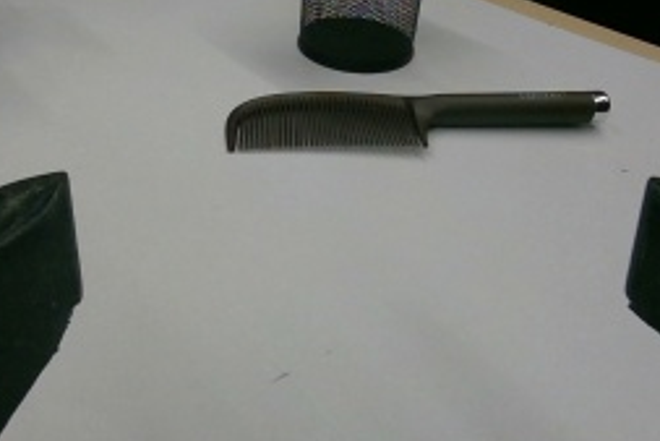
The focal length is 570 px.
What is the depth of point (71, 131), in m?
0.303
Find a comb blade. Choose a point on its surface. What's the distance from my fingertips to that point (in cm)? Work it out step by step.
Where the fingertips would meet: pixel (348, 191), depth ≈ 11.2 cm
Comb blade: pixel (298, 118), depth ≈ 31.3 cm
Forward = object depth - fingertip depth = 31.3 - 11.2 = 20.1 cm
Right of the fingertips ≈ -1.2 cm
Down from the fingertips ≈ -2.8 cm
Distance = √(forward² + right² + down²) = √(20.1² + (-1.2)² + (-2.8)²) = 20.3 cm
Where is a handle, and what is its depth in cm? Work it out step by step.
Location: (517, 108)
Edge pixels: (413, 112), (609, 107)
Size in the image = √((609 - 413)² + (112 - 107)²) = 196 px
True size ≈ 11.4 cm
Distance from the camera = focal length · true size / size in the image = 570 · 11.4 / 196 = 33.2 cm
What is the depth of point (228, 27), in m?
0.427
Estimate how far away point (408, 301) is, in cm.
21.9
